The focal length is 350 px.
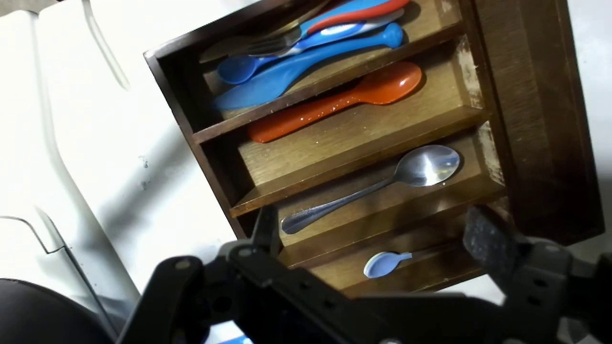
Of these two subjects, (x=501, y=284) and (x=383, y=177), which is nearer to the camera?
(x=501, y=284)

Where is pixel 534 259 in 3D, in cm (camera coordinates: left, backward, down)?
(-7.0, -10.9, 2.6)

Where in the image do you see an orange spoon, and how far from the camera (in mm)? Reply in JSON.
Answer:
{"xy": [389, 85], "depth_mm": 306}

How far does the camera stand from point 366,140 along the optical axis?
1.086 ft

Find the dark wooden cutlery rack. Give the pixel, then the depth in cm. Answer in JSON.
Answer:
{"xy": [542, 120], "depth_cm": 31.5}

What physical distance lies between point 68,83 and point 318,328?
0.379m

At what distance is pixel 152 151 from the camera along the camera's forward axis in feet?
1.095

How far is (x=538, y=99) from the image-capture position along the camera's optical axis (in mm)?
310

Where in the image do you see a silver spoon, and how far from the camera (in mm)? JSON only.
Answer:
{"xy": [427, 166], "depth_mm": 330}

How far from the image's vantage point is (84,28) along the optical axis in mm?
360

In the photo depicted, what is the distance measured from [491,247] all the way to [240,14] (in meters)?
0.230

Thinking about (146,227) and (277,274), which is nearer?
(277,274)

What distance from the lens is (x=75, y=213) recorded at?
34.4 cm

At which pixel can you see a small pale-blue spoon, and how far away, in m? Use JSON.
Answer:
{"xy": [382, 264], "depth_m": 0.362}

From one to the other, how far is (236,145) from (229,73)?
0.217 feet

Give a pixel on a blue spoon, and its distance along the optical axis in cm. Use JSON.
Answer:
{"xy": [237, 69], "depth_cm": 30.0}

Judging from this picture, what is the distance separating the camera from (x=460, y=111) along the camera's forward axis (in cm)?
30.8

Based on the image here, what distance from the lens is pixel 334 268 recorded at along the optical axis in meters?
0.363

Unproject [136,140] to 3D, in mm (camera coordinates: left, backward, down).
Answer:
(162, -331, -33)

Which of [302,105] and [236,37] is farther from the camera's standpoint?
[302,105]

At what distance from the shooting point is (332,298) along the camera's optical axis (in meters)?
0.087

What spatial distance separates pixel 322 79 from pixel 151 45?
0.575 feet
